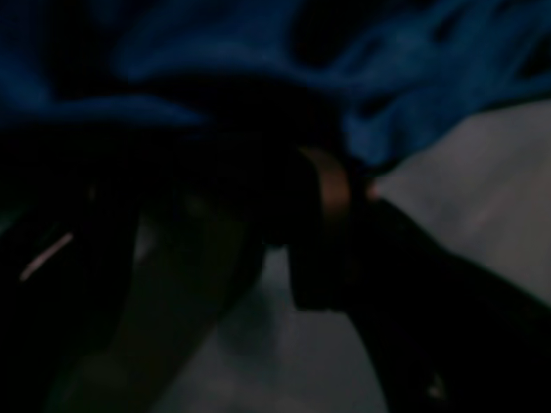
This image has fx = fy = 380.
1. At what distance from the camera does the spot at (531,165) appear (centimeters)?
18.6 centimeters
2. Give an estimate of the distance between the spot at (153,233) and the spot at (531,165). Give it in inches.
6.7 inches
